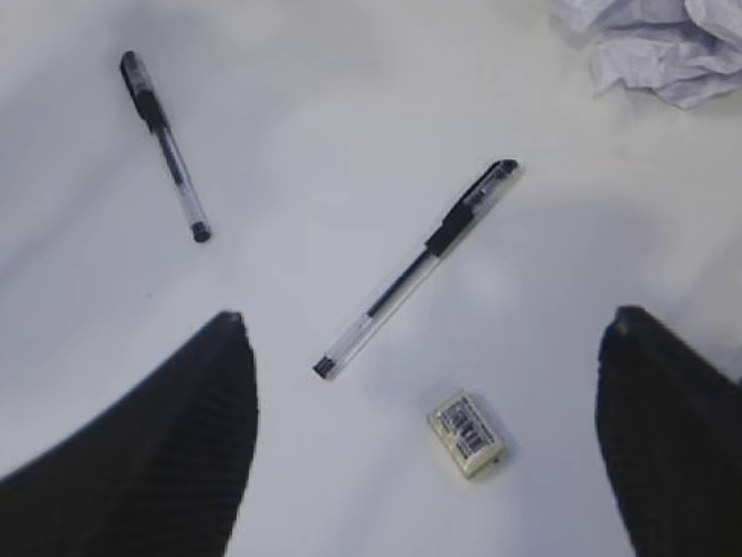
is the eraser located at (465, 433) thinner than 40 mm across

yes

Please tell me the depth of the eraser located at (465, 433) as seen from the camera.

Its depth is about 334 mm.

